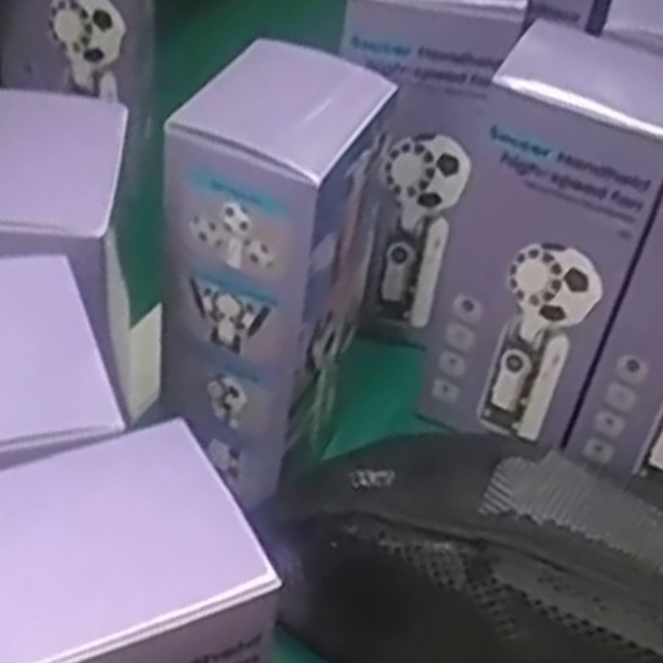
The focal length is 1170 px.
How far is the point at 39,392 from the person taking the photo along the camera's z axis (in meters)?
0.327

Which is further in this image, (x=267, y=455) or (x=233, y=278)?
(x=267, y=455)

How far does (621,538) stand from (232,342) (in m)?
0.177

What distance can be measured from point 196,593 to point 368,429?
0.364 metres

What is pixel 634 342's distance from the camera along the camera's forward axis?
21.02 inches

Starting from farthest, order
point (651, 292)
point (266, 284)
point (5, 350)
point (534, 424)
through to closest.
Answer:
point (534, 424)
point (651, 292)
point (266, 284)
point (5, 350)

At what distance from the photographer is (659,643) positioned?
1.359ft

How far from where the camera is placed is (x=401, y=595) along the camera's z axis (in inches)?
17.41

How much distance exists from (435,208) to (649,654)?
264mm

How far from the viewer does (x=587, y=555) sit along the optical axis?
445 mm

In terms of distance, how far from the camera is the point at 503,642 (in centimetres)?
42.8

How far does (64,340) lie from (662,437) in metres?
0.321

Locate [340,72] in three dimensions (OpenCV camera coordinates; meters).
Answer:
(0.003, -0.101, 0.476)

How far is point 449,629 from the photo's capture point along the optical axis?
17.23 inches

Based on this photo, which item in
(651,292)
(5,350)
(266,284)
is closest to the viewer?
(5,350)

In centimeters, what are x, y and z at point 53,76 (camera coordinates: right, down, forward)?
(-15.9, -14.4, 68.5)

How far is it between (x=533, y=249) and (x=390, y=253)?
0.110m

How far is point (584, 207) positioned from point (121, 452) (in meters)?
0.263

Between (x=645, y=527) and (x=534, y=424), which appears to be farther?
(x=534, y=424)

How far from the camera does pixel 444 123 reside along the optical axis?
56.6 centimetres

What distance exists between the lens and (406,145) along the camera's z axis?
58.0 centimetres

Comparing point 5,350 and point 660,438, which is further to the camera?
point 660,438

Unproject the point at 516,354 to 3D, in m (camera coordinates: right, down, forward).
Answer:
(0.088, 0.012, 0.564)
